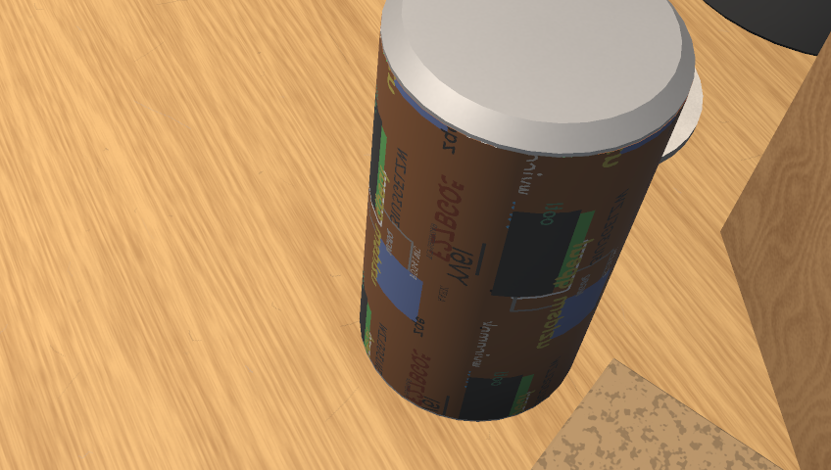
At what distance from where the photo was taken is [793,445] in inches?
11.15

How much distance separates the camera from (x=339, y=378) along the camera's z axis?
11.21 inches

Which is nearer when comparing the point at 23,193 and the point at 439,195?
the point at 439,195

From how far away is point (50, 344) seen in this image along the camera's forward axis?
28.4cm

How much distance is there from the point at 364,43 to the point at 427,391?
15.6 centimetres

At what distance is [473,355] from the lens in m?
0.25

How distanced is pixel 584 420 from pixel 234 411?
0.10m

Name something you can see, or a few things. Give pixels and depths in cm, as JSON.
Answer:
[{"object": "can", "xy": [508, 186], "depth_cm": 19.3}]

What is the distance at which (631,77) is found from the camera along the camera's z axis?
0.19 meters

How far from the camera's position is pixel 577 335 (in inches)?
10.14

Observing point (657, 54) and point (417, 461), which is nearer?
point (657, 54)

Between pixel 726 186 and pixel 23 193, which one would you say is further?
pixel 726 186

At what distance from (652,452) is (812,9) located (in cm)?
20.2

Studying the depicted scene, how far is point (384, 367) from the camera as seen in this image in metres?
0.28

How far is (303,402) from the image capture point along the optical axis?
0.28 m

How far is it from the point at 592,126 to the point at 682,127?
0.588 ft

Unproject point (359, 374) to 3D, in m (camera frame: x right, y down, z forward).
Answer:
(-0.016, 0.041, 0.286)

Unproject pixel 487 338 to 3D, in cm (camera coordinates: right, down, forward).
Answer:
(1.8, 2.5, 23.9)
